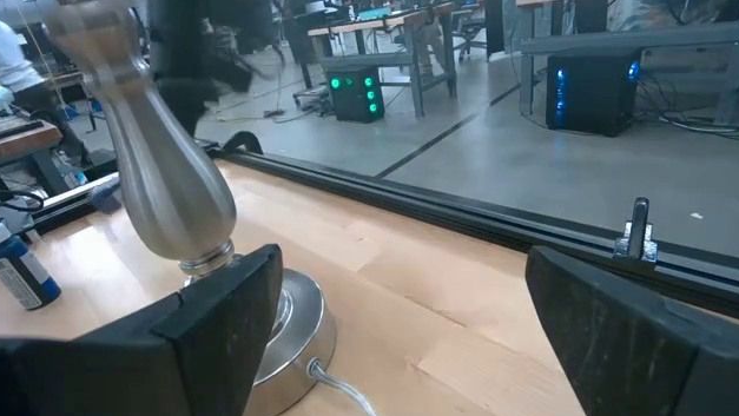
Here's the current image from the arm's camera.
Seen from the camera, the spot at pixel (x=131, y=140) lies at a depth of 0.20 meters.
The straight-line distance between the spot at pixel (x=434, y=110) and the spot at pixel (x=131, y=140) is 2.92 meters.
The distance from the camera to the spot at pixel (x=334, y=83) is 3.09 meters.
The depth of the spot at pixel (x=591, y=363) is 0.08 meters.
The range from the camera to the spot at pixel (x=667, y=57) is 2.23 meters.
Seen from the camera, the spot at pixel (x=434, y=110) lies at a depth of 2.95 meters.
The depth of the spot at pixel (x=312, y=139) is 2.88 meters.
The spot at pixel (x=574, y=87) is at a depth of 2.10 meters.
